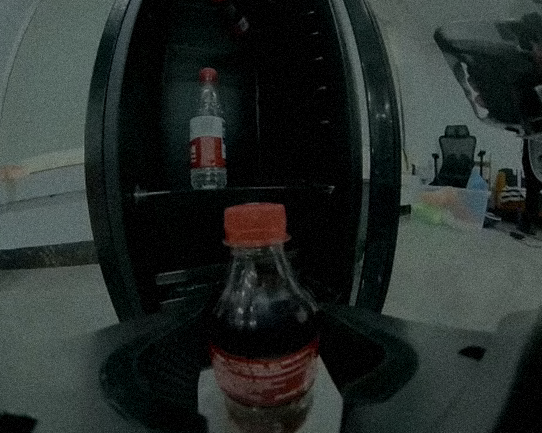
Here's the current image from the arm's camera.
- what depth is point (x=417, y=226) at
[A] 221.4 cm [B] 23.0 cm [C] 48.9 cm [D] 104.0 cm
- D
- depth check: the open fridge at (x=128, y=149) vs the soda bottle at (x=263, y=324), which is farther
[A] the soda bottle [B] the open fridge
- B
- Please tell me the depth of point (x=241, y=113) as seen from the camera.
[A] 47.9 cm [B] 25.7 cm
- A
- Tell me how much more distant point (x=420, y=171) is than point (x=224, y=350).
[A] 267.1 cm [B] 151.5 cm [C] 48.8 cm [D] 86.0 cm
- B
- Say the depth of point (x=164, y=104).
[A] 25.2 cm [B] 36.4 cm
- B
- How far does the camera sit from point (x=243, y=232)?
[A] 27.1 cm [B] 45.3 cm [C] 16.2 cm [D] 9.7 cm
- D
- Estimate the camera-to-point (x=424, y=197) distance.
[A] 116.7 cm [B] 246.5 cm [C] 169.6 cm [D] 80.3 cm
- A
